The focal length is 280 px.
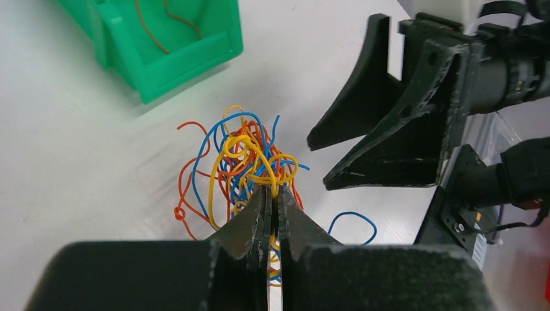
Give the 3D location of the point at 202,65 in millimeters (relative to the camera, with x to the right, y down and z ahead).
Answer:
(-71, -86, 262)

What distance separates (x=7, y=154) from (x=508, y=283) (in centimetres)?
62.6

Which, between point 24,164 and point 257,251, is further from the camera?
point 24,164

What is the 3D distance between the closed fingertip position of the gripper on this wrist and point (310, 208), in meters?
0.17

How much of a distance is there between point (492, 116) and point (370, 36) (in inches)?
21.97

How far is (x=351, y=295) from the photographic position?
0.03m

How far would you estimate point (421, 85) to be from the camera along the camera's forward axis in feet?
0.55

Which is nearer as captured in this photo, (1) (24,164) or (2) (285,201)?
(2) (285,201)

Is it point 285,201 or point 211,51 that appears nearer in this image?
point 285,201

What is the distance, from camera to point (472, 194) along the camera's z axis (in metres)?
0.43

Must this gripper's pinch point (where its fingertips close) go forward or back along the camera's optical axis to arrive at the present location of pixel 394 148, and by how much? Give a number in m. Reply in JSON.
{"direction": "forward", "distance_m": 0.048}

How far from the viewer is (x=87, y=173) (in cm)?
21.8

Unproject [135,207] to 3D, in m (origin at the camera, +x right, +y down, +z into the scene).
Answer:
(-0.116, 0.040, 0.227)

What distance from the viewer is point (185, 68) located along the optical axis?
0.25 m

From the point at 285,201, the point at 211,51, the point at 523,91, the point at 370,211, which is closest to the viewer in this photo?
the point at 285,201

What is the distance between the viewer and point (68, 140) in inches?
8.59

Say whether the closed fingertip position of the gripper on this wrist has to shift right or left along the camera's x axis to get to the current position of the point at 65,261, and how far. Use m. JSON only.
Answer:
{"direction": "left", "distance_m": 0.023}

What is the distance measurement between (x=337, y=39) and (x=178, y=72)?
0.28m

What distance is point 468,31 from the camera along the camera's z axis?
0.558 feet

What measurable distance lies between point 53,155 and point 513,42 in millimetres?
340

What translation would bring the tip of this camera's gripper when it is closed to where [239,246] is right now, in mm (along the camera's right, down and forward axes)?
(-9, 4, -76)

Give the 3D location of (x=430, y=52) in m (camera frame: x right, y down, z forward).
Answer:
(0.087, -0.061, 0.161)

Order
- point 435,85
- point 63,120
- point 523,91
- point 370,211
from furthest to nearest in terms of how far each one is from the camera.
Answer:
point 370,211 → point 63,120 → point 523,91 → point 435,85

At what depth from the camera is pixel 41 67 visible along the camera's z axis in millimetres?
225

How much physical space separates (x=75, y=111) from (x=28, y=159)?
1.90 inches

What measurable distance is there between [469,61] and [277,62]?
0.23 meters

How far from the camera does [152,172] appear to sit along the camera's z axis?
242 millimetres
